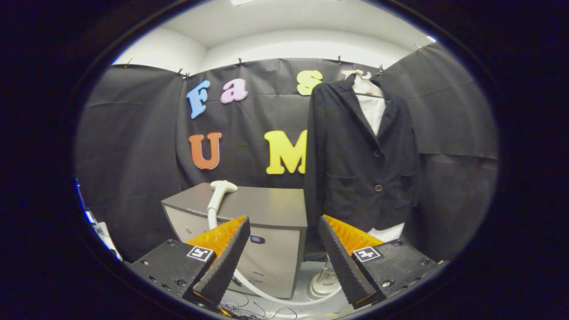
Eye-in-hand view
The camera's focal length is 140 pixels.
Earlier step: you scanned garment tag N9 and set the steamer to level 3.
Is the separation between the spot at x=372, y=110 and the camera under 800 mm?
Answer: Yep.
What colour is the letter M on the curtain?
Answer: The letter M is yellow.
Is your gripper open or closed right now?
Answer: It is open.
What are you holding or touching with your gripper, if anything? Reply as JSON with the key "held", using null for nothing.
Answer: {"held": null}
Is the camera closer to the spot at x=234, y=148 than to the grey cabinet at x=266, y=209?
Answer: Nope.
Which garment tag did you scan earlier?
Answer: Tag N9
